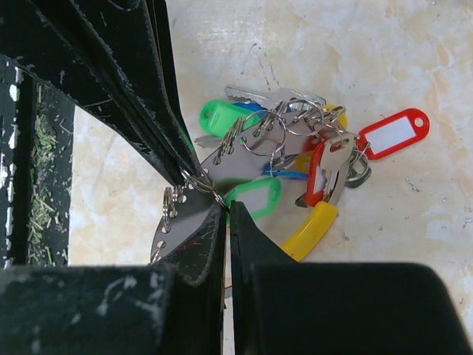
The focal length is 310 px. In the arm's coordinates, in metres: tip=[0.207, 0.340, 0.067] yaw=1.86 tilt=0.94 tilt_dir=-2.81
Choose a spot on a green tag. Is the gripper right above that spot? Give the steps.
Green tag: at (260, 195)
Going straight down, the gripper lands at: (237, 202)
Offset right in the picture ≈ 0.014 m
Offset up in the picture ≈ 0.005 m
Picture right, in the arm's axes = (cos(yaw), sin(yaw)) = (cos(1.86), sin(1.86)) = (-0.285, 0.958)
Picture up, in the arm's axes = (-sin(yaw), cos(yaw)) = (-0.958, -0.285)
Move = offset right · picture right + offset up · picture up = 0.014 · (-0.285, 0.958) + 0.005 · (-0.958, -0.285) = (-0.009, 0.012) m
Goal = tip + move = (0.207, 0.340) + (-0.009, 0.012) = (0.198, 0.352) m
Distance to move = √((-0.009)² + 0.012²) = 0.015 m
Lined up (within 0.02 m)? 0.015 < 0.02, so yes
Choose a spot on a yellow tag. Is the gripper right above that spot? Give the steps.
Yellow tag: at (308, 235)
Going straight down, the gripper lands at: (237, 202)
Offset right in the picture ≈ 0.043 m
Offset up in the picture ≈ -0.019 m
Picture right, in the arm's axes = (cos(yaw), sin(yaw)) = (cos(1.86), sin(1.86)) = (-0.285, 0.958)
Picture up, in the arm's axes = (-sin(yaw), cos(yaw)) = (-0.958, -0.285)
Move = offset right · picture right + offset up · picture up = 0.043 · (-0.285, 0.958) + (-0.019) · (-0.958, -0.285) = (0.006, 0.047) m
Goal = tip + move = (0.207, 0.340) + (0.006, 0.047) = (0.213, 0.387) m
Distance to move = √(0.006² + 0.047²) = 0.047 m
Lined up (within 0.02 m)? 0.047 ≥ 0.02, so no
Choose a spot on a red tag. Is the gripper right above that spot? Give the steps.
Red tag: at (407, 127)
Going straight down, the gripper lands at: (237, 202)
Offset right in the picture ≈ 0.109 m
Offset up in the picture ≈ 0.049 m
Picture right, in the arm's axes = (cos(yaw), sin(yaw)) = (cos(1.86), sin(1.86)) = (-0.285, 0.958)
Picture up, in the arm's axes = (-sin(yaw), cos(yaw)) = (-0.958, -0.285)
Move = offset right · picture right + offset up · picture up = 0.109 · (-0.285, 0.958) + 0.049 · (-0.958, -0.285) = (-0.078, 0.090) m
Goal = tip + move = (0.207, 0.340) + (-0.078, 0.090) = (0.129, 0.430) m
Distance to move = √((-0.078)² + 0.090²) = 0.119 m
Lined up (within 0.02 m)? 0.119 ≥ 0.02, so no
